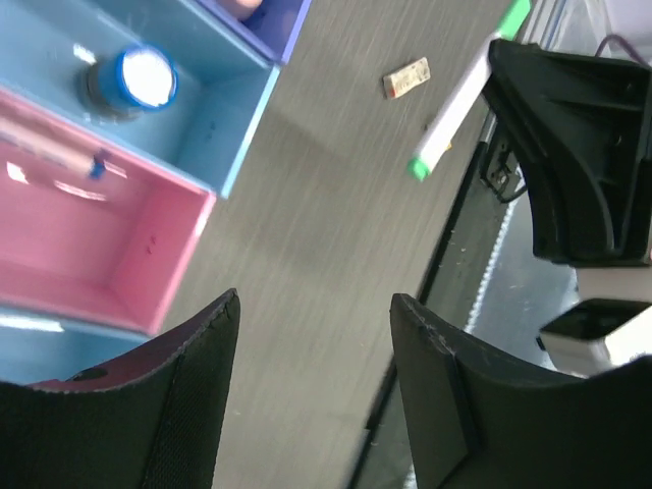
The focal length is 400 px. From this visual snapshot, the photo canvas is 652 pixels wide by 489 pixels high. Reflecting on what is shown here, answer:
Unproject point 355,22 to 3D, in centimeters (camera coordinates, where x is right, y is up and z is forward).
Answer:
(2.4, 18.7, 33.2)

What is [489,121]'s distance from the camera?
502 millimetres

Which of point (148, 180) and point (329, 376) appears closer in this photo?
point (148, 180)

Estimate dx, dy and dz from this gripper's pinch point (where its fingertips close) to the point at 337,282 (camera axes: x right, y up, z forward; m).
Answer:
(0.013, -0.015, 0.226)

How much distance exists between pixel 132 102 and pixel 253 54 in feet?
0.214

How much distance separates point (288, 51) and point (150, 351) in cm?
17.4

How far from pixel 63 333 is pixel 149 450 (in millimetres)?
203

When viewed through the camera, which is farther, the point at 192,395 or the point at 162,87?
the point at 162,87

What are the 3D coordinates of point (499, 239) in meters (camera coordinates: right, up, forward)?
(0.245, 0.010, 0.566)

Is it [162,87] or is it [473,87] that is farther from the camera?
[473,87]

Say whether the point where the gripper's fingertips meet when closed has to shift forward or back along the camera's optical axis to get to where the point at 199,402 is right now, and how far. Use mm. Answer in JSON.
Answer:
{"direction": "back", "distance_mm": 51}

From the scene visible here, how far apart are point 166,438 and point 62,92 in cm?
20.9

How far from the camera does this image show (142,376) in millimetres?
71

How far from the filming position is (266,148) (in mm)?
299

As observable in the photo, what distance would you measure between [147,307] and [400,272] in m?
0.291

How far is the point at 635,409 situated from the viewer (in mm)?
40

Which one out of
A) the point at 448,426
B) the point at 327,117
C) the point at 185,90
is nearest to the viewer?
the point at 448,426

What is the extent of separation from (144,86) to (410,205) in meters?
0.302

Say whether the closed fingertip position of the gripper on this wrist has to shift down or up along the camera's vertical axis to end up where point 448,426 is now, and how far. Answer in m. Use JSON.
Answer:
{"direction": "down", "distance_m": 0.020}

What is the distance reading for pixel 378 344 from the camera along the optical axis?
0.433m

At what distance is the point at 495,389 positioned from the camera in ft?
0.207

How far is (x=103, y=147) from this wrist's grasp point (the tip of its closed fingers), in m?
0.110

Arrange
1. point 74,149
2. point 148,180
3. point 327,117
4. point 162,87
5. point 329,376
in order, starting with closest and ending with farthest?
1. point 162,87
2. point 74,149
3. point 148,180
4. point 327,117
5. point 329,376

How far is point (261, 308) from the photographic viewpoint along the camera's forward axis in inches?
12.71

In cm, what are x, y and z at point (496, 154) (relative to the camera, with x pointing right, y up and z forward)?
(21.6, 11.7, 50.6)

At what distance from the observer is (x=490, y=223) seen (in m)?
0.542

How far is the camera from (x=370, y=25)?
13.53 inches
